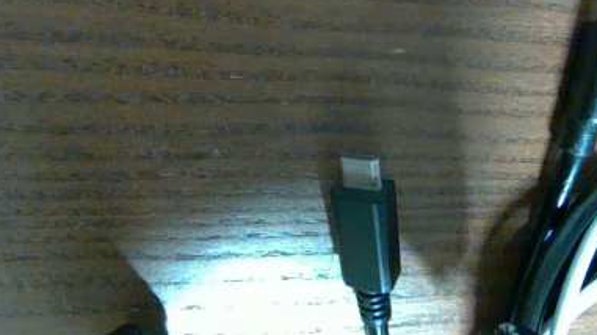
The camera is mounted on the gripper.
greater camera distance (the spot at pixel (202,310), the spot at pixel (75,25)) ... The spot at pixel (202,310)
the spot at pixel (293,273) depth ... 3.9 inches
the spot at pixel (195,25) distance from viewpoint ... 3.1 inches
